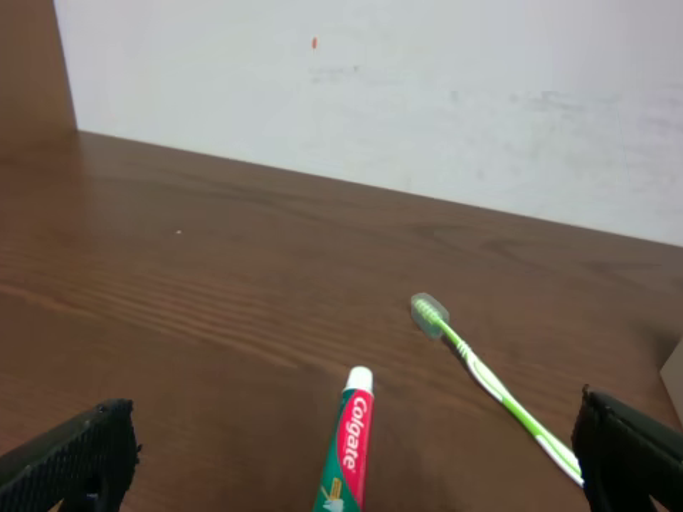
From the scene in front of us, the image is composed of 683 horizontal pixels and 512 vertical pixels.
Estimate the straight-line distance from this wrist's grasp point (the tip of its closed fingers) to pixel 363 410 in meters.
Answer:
0.195

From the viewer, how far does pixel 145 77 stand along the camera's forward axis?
2.062ft

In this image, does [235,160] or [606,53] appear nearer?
[606,53]

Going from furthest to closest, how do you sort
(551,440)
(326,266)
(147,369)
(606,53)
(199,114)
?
1. (199,114)
2. (606,53)
3. (326,266)
4. (147,369)
5. (551,440)

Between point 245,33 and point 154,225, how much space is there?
267 millimetres

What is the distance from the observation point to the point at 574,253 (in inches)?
20.66

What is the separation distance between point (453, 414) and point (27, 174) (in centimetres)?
55.4

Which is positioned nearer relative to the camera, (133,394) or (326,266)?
(133,394)

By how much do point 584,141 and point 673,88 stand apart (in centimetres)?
9.8

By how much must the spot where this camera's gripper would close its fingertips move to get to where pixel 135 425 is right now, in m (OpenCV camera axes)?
(-0.124, 0.068, 0.182)

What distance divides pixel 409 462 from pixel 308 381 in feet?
0.285

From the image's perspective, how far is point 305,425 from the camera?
0.289m

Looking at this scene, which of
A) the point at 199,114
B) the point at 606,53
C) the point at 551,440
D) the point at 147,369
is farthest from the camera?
the point at 199,114

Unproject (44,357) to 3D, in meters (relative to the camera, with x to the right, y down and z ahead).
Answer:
(-0.203, 0.070, 0.315)

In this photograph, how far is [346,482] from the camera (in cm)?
23.9

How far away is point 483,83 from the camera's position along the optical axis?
1.739 ft

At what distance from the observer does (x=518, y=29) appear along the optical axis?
0.495 metres

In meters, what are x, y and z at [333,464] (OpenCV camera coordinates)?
(-0.004, 0.113, 0.250)

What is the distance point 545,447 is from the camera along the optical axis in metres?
0.286

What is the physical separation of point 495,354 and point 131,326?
28.2 centimetres

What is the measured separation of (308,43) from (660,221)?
1.587ft

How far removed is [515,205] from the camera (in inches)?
23.42

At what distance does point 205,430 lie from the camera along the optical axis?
0.916 feet

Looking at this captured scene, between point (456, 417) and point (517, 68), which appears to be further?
point (517, 68)

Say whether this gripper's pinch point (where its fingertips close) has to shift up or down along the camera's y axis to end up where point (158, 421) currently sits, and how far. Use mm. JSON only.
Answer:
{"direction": "down", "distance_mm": 67}

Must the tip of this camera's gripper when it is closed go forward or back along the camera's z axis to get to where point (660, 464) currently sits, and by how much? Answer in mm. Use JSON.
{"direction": "back", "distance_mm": 29}

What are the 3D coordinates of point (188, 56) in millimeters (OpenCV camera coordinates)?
(-198, -259, 599)
